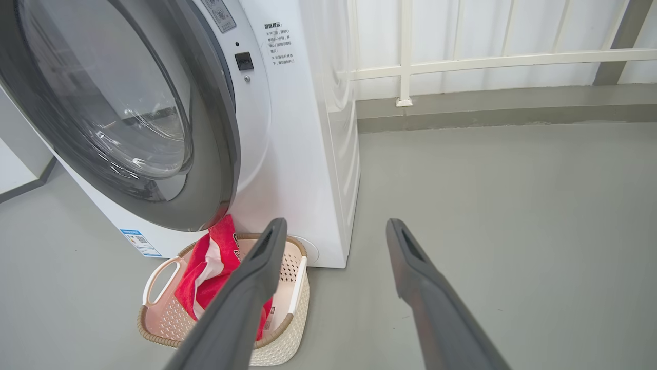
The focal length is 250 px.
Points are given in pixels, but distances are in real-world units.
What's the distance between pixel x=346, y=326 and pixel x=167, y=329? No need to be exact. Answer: ~333 millimeters
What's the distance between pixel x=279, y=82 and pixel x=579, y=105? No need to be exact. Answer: ~1220 millimeters
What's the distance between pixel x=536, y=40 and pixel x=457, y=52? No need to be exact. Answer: ~312 millimeters
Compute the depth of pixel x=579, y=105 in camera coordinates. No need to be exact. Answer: ~941 millimeters
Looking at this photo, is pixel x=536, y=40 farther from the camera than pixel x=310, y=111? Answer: yes
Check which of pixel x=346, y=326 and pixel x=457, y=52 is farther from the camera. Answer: pixel x=457, y=52
